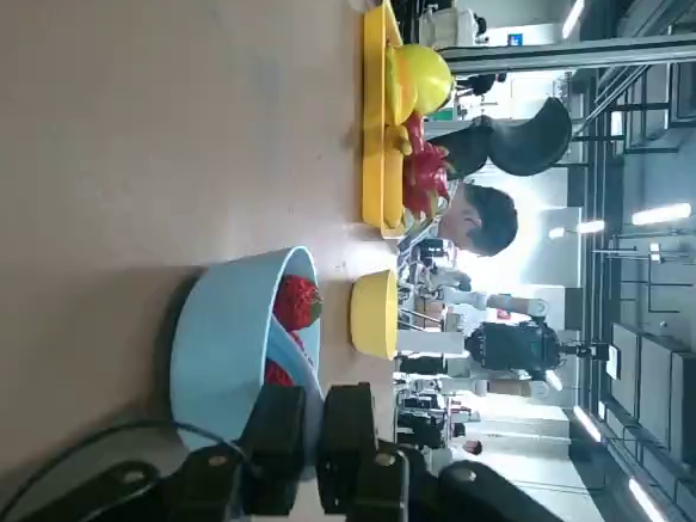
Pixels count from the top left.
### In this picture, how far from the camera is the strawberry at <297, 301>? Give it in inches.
I'd say 9.4 inches.

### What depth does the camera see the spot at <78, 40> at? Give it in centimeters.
Around 15.8 centimeters.

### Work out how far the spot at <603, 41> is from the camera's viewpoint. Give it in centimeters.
89.5 centimeters or so.

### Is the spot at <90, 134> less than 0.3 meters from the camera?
yes

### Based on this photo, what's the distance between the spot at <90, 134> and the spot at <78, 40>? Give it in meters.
Best guess: 0.032 meters.

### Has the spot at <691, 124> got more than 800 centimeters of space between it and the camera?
no

